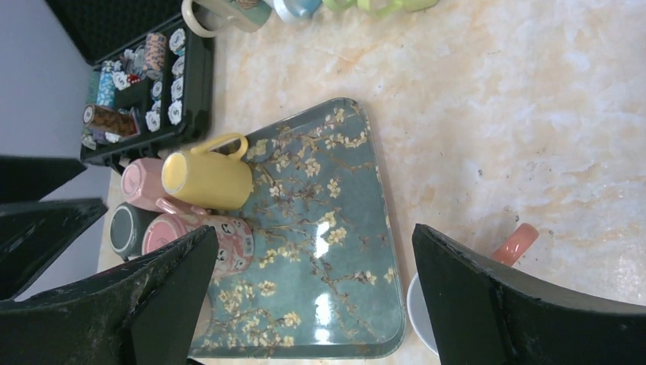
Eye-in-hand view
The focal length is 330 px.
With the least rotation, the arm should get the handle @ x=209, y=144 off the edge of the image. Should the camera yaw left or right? right
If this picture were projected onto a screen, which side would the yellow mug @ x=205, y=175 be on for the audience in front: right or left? left
